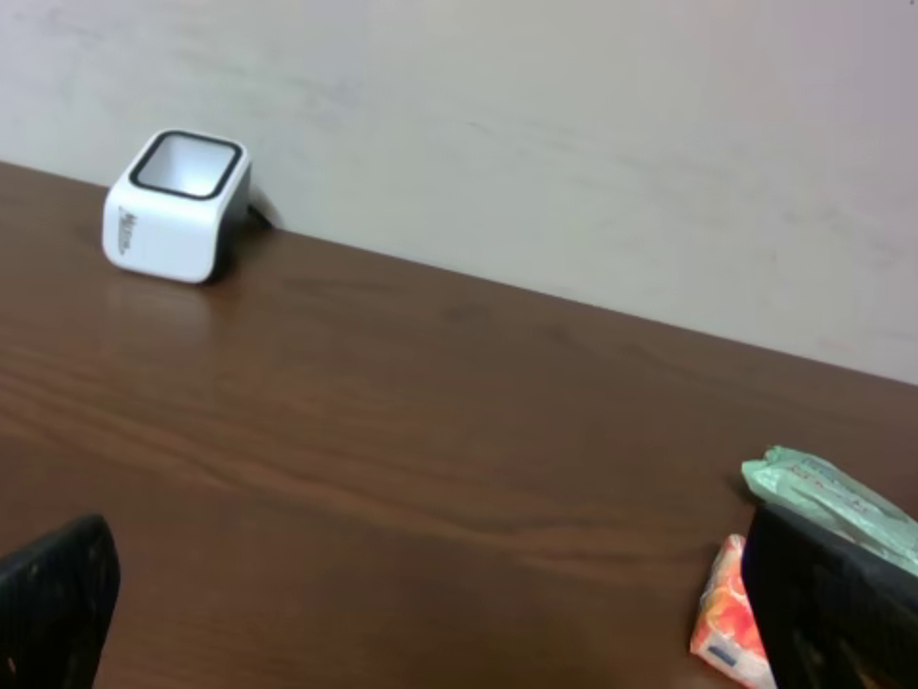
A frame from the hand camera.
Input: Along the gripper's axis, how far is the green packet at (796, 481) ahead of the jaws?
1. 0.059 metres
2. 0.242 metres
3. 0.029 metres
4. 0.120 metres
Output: 2
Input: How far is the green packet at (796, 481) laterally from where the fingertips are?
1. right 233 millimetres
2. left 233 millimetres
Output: 1
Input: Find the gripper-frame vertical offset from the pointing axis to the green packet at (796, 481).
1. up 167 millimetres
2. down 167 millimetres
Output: 2
